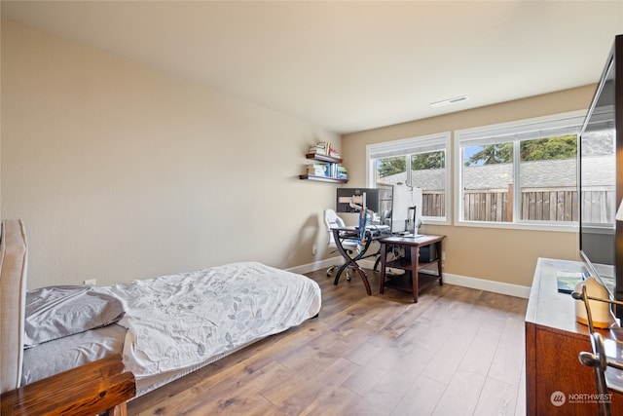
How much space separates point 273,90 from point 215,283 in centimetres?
210

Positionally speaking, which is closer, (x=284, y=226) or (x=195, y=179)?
(x=195, y=179)

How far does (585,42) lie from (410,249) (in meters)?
2.28

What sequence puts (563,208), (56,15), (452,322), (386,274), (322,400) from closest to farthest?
(322,400), (56,15), (452,322), (563,208), (386,274)

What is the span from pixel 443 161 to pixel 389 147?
32.9 inches

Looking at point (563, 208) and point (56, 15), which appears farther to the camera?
point (563, 208)

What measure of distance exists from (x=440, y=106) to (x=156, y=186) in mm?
3372

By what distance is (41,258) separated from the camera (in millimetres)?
1974

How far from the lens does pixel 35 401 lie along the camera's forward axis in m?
0.78

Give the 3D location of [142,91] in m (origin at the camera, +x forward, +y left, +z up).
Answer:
(2.46, 1.56, 1.08)

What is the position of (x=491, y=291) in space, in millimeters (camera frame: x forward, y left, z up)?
(3268, -2209, -1029)

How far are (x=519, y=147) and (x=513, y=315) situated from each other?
1.97 metres

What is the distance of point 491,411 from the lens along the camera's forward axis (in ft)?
4.65

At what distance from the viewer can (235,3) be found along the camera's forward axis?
1679 mm

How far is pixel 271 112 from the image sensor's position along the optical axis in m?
3.56

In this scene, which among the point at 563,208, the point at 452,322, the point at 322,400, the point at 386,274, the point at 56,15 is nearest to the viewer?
the point at 322,400

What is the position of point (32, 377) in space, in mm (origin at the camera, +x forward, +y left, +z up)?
(1146, 1202, -730)

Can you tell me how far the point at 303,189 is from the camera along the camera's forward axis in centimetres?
405

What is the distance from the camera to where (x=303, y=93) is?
9.87ft

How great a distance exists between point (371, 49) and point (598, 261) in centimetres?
198

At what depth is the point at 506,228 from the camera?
323 centimetres

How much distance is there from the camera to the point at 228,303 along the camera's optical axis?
1930 mm

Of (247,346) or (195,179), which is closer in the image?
(247,346)
